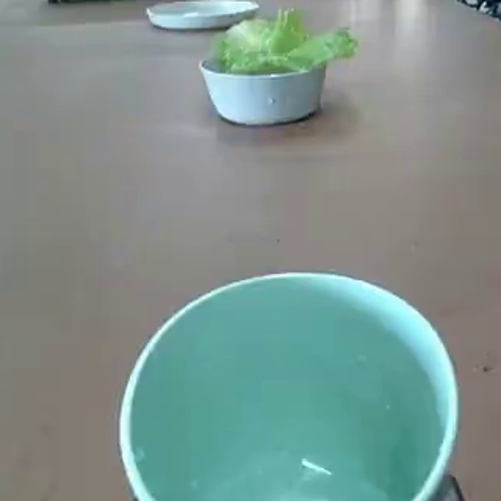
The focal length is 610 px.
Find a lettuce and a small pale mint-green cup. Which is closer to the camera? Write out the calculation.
Lettuce: at (259, 46), depth ≈ 59.0 cm
Small pale mint-green cup: at (290, 412), depth ≈ 15.9 cm
Comparison: 15.9 < 59.0
Closer to the camera: small pale mint-green cup
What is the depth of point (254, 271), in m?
0.336
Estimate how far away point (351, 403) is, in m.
0.153
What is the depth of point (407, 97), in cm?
61.8
